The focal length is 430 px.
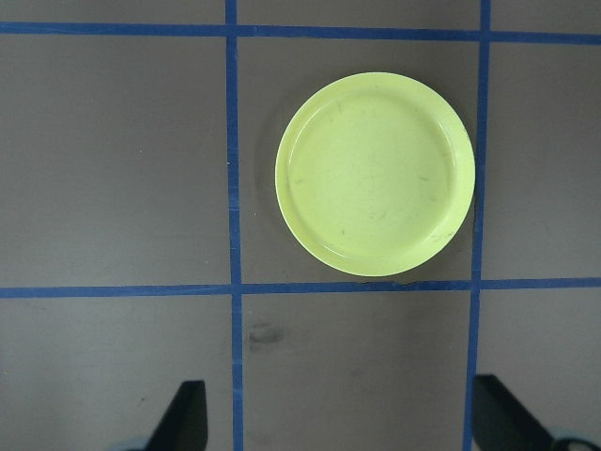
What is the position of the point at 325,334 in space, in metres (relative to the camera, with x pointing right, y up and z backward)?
(0.021, -0.110, -0.434)

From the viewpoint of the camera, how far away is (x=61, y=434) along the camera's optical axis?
42.7cm

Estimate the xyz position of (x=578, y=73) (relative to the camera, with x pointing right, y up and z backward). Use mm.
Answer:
(267, 147, -421)

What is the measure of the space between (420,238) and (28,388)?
0.407 meters

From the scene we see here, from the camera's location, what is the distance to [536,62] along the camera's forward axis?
0.417 metres

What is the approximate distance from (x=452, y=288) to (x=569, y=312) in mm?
130

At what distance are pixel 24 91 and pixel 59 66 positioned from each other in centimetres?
3.9

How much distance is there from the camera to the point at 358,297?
432mm

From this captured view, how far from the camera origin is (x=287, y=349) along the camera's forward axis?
43.3 centimetres

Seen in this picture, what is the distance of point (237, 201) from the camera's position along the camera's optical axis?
0.412 meters

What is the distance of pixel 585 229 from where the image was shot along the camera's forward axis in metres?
0.440

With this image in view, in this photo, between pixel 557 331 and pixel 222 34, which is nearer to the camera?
pixel 222 34

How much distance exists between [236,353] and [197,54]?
11.27 inches

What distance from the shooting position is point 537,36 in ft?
1.358

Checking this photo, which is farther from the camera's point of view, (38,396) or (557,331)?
(557,331)

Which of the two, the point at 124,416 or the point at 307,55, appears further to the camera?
the point at 124,416

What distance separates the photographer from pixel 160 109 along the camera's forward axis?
1.303ft

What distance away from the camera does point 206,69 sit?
1.298ft

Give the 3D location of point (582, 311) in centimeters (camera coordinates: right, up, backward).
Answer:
(29.0, -9.0, -45.0)

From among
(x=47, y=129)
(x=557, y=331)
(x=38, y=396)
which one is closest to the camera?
(x=47, y=129)

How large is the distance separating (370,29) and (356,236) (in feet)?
0.633

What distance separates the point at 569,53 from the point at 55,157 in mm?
495

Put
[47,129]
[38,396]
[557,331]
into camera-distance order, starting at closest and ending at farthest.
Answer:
1. [47,129]
2. [38,396]
3. [557,331]
